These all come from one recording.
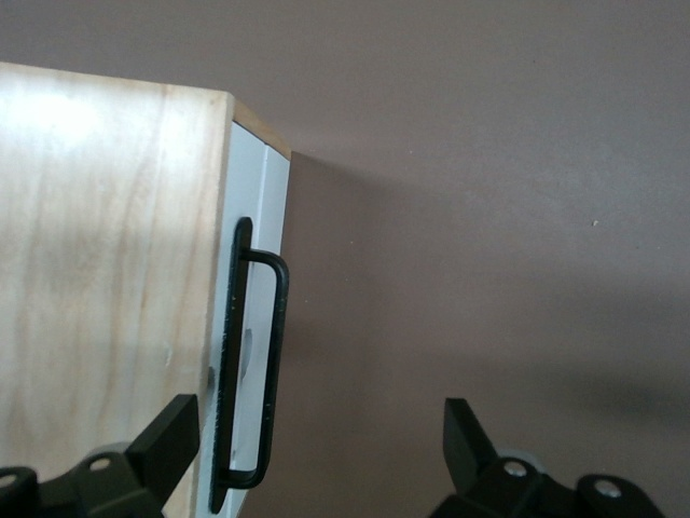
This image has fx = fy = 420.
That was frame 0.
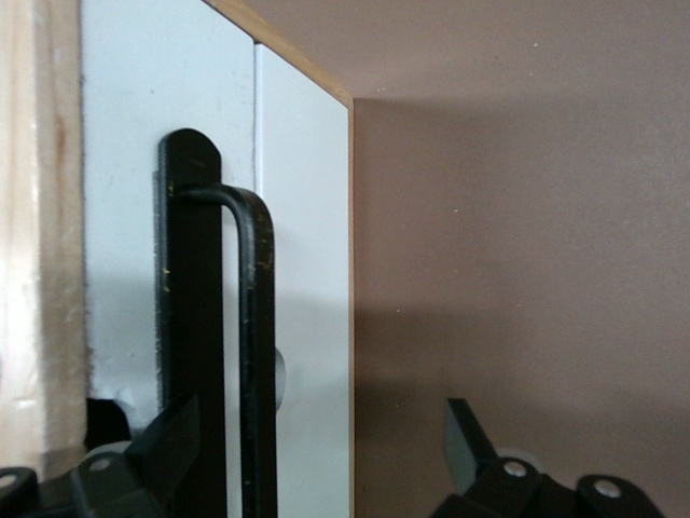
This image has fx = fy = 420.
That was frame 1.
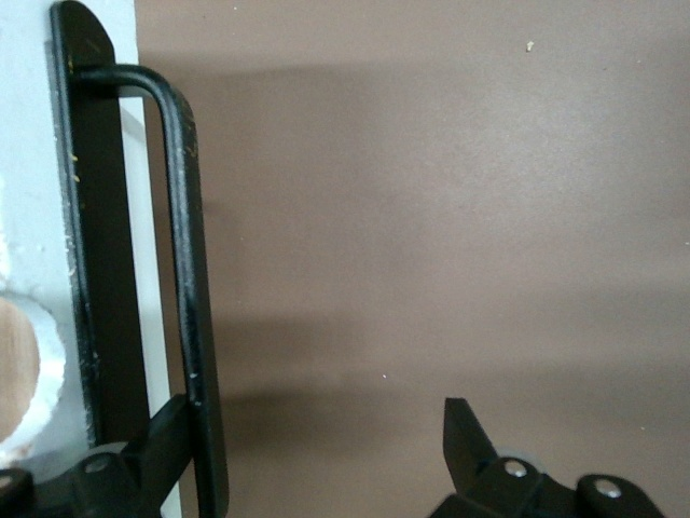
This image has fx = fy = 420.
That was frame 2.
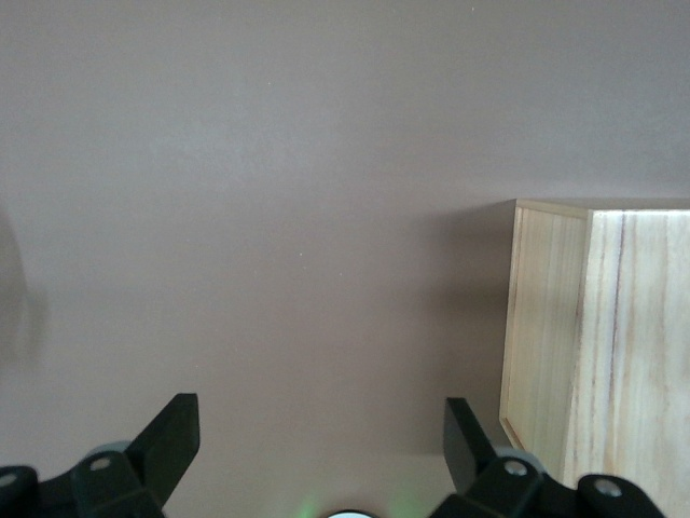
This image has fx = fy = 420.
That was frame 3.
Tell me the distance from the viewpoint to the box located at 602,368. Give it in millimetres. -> 407
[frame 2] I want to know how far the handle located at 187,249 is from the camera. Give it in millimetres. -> 136
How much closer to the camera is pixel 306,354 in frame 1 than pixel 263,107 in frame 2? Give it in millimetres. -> 51
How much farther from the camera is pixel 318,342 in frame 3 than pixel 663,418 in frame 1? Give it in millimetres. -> 416
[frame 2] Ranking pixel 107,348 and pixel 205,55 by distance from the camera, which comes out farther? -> pixel 205,55
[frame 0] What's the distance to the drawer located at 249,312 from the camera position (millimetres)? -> 300
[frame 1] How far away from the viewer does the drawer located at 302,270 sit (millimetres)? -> 231
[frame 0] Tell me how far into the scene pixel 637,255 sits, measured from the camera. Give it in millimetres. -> 422
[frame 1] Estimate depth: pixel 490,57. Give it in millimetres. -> 259
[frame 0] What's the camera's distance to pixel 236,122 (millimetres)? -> 228
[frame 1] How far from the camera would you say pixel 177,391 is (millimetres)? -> 144
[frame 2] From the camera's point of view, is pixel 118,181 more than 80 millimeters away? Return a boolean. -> true
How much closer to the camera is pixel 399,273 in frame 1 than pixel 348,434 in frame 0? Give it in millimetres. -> 165
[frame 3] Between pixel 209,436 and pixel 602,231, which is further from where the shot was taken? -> pixel 209,436
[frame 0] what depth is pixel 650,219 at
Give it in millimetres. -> 417
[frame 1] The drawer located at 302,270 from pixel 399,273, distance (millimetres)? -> 81
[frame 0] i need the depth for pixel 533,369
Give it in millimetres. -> 437
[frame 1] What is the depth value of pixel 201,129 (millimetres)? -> 159
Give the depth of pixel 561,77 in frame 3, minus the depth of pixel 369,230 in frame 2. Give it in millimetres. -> 270
